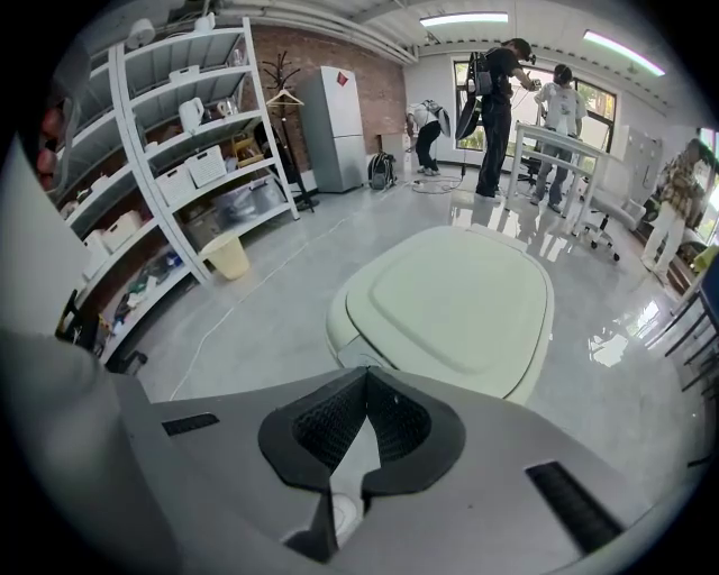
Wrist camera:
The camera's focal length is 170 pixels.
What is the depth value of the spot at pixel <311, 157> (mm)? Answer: 1846 mm
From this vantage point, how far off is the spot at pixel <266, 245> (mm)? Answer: 1244 mm
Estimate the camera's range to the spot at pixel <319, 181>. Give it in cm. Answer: 205.5 cm
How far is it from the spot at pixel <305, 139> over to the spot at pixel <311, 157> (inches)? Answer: 10.3 in
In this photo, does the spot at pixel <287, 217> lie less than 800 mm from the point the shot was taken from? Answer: No
